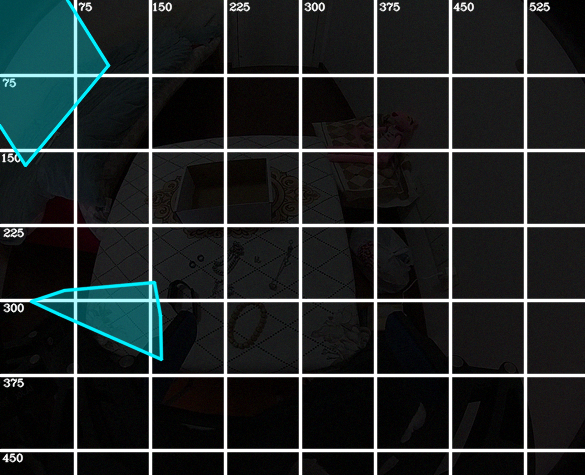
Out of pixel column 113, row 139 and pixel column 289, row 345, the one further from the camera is pixel column 113, row 139.
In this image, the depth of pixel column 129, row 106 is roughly 539 millimetres.
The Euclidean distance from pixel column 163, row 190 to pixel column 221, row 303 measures 322 millimetres.
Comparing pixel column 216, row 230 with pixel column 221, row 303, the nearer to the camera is pixel column 221, row 303.
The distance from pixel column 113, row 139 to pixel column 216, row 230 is 546 millimetres.
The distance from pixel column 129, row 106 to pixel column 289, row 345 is 923 millimetres.
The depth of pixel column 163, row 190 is 474 millimetres.
